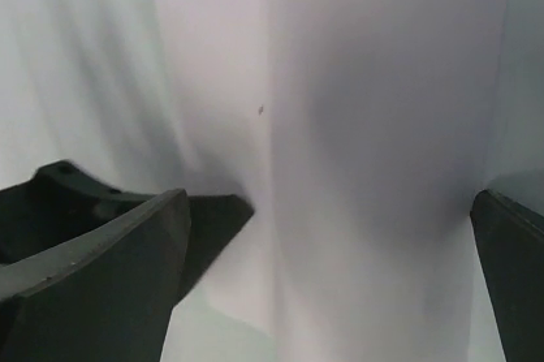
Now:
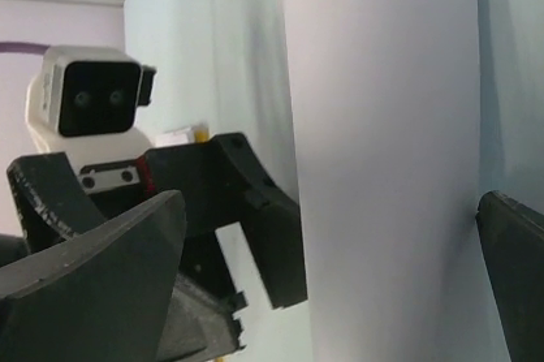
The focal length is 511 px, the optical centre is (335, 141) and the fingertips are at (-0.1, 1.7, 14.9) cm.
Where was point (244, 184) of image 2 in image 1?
[89, 201]
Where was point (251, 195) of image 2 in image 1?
[103, 207]
